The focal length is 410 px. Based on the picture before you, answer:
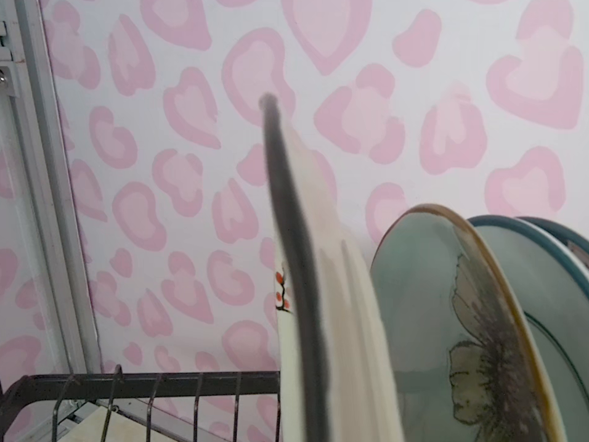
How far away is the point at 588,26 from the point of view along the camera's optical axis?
250 mm

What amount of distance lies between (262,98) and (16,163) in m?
0.282

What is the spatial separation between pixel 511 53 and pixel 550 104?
0.043 meters

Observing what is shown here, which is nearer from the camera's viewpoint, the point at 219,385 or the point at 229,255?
the point at 219,385

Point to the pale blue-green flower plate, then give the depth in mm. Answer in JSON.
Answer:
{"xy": [487, 380], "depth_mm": 128}

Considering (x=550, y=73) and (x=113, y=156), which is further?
(x=113, y=156)

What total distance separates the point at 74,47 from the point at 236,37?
17.7cm

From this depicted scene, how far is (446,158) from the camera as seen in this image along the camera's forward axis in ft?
1.031

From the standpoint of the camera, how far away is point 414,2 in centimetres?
30.0

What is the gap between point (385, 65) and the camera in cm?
32.1

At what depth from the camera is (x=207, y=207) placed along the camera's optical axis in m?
0.441

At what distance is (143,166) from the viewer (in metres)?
0.464

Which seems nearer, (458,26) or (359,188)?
(458,26)

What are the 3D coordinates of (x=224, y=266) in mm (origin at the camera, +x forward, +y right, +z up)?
(454, -69, -46)

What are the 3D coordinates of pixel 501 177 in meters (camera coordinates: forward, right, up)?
(0.297, 0.159, 0.032)

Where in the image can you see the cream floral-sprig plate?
(352, 405)

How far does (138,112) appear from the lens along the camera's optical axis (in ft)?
1.458

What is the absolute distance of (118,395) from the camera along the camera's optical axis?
262mm

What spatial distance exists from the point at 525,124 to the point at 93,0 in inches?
15.22
